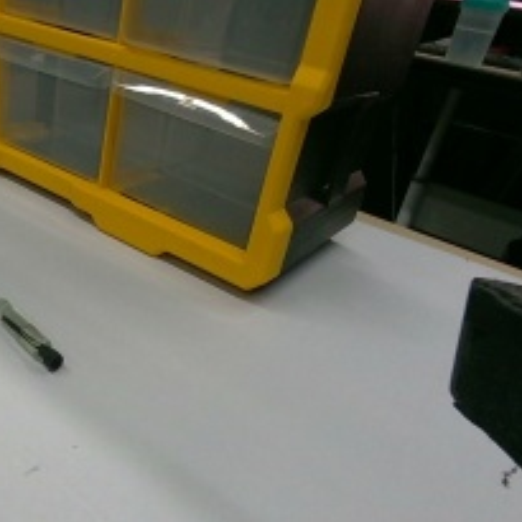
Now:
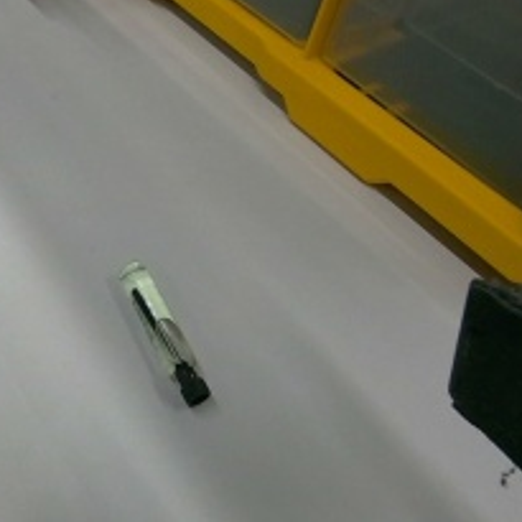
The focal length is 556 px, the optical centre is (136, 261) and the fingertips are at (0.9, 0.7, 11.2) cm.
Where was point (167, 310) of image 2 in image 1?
[27, 322]
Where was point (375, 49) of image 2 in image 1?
[145, 182]
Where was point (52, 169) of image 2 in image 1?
out of view
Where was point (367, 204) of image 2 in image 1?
[155, 267]
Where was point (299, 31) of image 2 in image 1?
[92, 174]
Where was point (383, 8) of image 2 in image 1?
[144, 162]
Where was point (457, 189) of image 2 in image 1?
[201, 242]
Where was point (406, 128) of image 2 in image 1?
[170, 218]
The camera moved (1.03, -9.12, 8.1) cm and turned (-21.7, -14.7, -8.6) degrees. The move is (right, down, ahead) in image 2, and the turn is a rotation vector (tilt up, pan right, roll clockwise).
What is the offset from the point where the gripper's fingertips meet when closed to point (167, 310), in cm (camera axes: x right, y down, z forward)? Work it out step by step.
In image 1: (27, 322)
Lens distortion: small
Corrected for the turn = (27, 322) rotated by (21.7, 14.7, 8.6) degrees = (179, 101)
Disparity in y = 101 − 310 = -209 px
Pixels from centre = 101 − 261 = -160 px
Depth = (focal length × move down − pixels from centre × move ahead) ÷ disparity = (556 × (-9.12) − (-160) × 8.1) ÷ (-209) = (-5070.72 − (-1296)) ÷ (-209) = -3774.72 ÷ (-209) = 18.1 cm
Right of the camera = (x − centre x) × depth ÷ focal length = (167 − 136) × 18.1 ÷ 556 = 1.0 cm
Down from the camera = (y − centre y) × depth ÷ focal length = (310 − 261) × 18.1 ÷ 556 = 1.6 cm
Offset = (right, down, depth) − fingertips = (1.0, 1.6, 18.1) − (0.9, 0.7, 11.2) = (0.1, 0.9, 6.9) cm
Would closing now pinch that exact spot? no
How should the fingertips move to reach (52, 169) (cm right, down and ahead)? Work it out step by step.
In image 1: out of view, so can't triangulate
Depth by eye ≈ 22.5 cm
Right of the camera = (x − centre x) × depth ÷ focal length = (52 − 136) × 22.5 ÷ 556 = -3.4 cm
Down from the camera = (y − centre y) × depth ÷ focal length = (169 − 261) × 22.5 ÷ 556 = -3.7 cm
Offset = (right, down, depth) − fingertips = (-3.4, -3.7, 22.5) − (0.9, 0.7, 11.2) = (-4.3, -4.4, 11.3) cm
Would closing now pinch that exact spot? no
